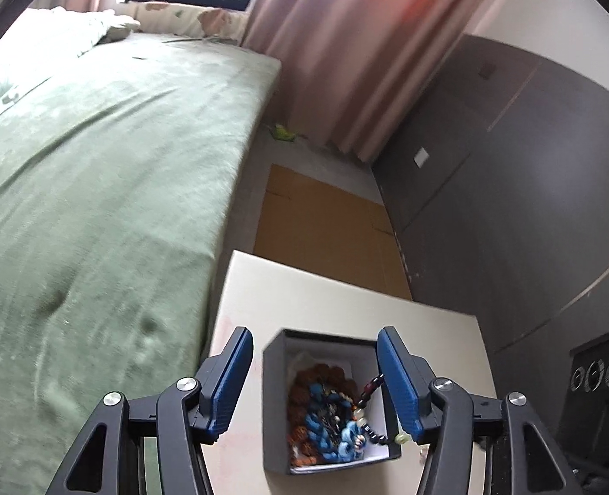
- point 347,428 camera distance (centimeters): 18.8
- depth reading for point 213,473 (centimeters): 14.8
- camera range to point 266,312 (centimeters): 27.4
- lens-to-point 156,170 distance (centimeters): 34.1
